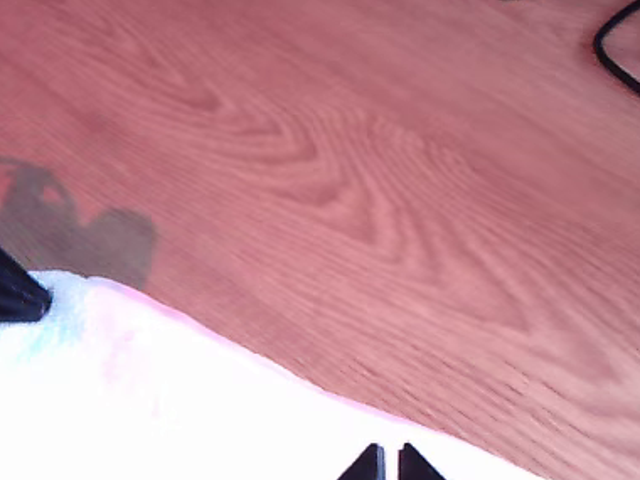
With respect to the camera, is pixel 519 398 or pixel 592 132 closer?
pixel 519 398

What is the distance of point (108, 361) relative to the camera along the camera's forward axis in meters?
0.263

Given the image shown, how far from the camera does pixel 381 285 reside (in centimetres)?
29.0

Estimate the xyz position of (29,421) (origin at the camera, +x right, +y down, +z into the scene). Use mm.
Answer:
(-95, 60, 255)

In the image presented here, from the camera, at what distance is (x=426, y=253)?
0.298m

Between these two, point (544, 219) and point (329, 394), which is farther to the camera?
point (544, 219)

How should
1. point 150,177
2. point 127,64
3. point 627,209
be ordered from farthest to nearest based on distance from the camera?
1. point 127,64
2. point 150,177
3. point 627,209

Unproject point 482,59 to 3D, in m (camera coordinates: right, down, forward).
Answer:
(0.080, -0.088, 0.380)

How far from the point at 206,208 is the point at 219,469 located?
0.130 m

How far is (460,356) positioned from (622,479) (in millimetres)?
67

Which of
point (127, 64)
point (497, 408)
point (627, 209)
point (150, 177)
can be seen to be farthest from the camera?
point (127, 64)

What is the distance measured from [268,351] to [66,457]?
75 mm

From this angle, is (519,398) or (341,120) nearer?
(519,398)

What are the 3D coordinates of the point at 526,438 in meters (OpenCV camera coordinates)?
(0.066, 0.064, 0.237)

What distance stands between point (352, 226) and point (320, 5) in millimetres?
169

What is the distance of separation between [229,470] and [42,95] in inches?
9.79

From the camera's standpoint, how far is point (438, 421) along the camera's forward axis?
246mm

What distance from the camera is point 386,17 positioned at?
0.415 m

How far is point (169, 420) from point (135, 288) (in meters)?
0.073

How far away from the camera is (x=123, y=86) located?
0.402 metres

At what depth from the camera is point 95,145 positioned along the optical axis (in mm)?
372

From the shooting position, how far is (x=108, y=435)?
0.816 ft

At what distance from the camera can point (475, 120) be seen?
1.145ft
